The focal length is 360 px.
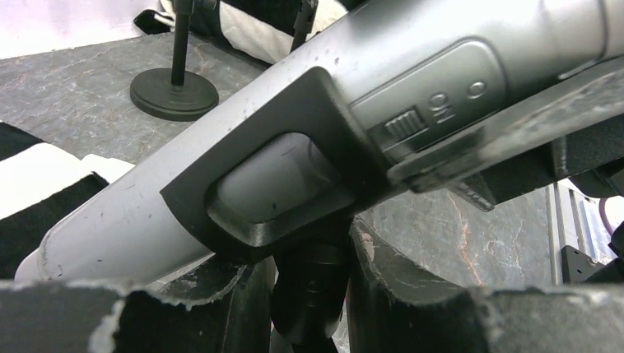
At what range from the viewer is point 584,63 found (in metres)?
0.07

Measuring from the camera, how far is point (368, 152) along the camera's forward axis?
0.07 metres

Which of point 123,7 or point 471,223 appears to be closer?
point 471,223

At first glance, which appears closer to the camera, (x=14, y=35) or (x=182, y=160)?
(x=182, y=160)

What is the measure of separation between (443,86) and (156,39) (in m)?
0.64

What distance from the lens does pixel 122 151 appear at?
0.38 metres

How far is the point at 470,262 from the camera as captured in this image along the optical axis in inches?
16.25

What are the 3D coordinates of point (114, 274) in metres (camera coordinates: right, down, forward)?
(-0.052, 0.026, 0.094)

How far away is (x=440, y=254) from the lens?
40.9 centimetres

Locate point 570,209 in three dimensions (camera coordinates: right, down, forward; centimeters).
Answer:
(43.1, 5.5, 58.7)

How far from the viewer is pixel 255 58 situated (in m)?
0.62

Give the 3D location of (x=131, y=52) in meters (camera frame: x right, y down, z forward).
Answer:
(-0.275, -0.189, 0.538)

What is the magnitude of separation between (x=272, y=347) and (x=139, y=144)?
1.133 feet

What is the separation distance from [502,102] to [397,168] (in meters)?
0.02

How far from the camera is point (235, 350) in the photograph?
2.50 inches

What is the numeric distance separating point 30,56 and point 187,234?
0.52 m

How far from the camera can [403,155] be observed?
0.07 m

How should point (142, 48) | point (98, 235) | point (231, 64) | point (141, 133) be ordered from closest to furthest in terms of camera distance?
1. point (98, 235)
2. point (141, 133)
3. point (142, 48)
4. point (231, 64)

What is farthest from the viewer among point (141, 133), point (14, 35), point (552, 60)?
point (14, 35)

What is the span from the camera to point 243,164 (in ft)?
0.24

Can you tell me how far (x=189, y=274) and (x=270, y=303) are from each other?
30mm

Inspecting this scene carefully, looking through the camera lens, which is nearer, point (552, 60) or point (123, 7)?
point (552, 60)

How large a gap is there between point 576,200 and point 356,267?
0.70 metres
